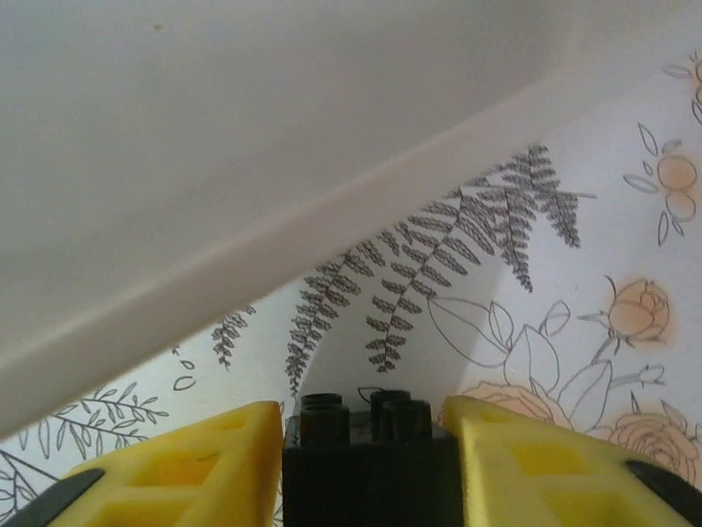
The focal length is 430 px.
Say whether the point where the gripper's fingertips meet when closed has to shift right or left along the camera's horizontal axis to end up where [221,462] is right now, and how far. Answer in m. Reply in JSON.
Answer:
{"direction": "left", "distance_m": 0.023}

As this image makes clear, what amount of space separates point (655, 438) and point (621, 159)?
0.078 meters

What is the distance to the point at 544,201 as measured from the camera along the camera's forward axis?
120 mm

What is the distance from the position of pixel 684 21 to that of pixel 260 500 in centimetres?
18.1

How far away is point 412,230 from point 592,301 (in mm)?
54

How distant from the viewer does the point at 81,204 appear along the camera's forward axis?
0.339ft

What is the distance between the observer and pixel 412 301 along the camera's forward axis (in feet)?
0.364

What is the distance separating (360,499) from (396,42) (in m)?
0.114

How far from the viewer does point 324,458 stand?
0.077 m

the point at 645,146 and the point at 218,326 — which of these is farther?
the point at 645,146

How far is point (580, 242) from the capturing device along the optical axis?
0.119 meters

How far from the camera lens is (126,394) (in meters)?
0.099

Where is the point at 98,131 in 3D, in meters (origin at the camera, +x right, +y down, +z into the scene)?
(-0.065, -0.033, 0.106)

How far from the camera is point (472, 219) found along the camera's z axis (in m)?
0.116

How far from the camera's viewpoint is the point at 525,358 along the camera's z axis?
11.2 cm

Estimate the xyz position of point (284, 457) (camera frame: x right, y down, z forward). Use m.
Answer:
(-0.013, 0.035, 0.077)

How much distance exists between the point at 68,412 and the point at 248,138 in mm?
78

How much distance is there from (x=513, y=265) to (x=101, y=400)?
0.108 meters

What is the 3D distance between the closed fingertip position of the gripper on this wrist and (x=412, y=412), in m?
0.016

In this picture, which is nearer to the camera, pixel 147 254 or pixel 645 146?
pixel 147 254

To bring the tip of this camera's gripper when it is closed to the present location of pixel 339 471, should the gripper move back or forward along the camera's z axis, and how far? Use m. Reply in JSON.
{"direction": "back", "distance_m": 0.018}

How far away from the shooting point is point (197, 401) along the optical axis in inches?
3.98

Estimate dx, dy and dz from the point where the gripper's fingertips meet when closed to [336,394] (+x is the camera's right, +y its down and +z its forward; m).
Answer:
(-0.006, -0.003, 0.010)

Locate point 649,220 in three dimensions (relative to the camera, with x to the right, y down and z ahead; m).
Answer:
(0.086, -0.013, 0.123)

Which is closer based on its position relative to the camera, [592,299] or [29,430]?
[29,430]
